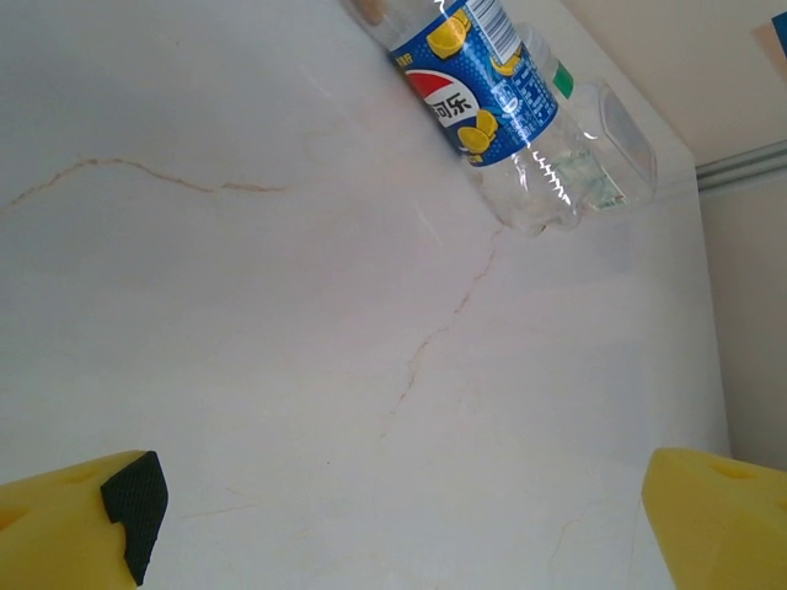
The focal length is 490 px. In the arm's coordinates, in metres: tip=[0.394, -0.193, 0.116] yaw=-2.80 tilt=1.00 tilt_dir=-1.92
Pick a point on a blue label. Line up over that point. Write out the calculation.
Blue label: at (469, 64)
Spot straight below the gripper: (190, 452)
Error right in the image ≈ 0.094 m
Error up in the image ≈ 0.177 m
Image right, in the arm's axes = (cos(yaw), sin(yaw)) = (cos(-2.80), sin(-2.80)) = (-0.942, -0.335)
Image up, in the arm's axes = (-sin(yaw), cos(yaw)) = (0.335, -0.942)
Move = error right × image right + error up × image up = 0.094 × (-0.942, -0.335) + 0.177 × (0.335, -0.942) = (-0.029, -0.198) m
New position = tip + move = (0.394, -0.193) + (-0.029, -0.198) = (0.365, -0.391) m
Length of the move = √((-0.029)² + (-0.198)²) = 0.200 m
Lined up to begin with (within 0.02 m)? 0.200 ≥ 0.02, so no
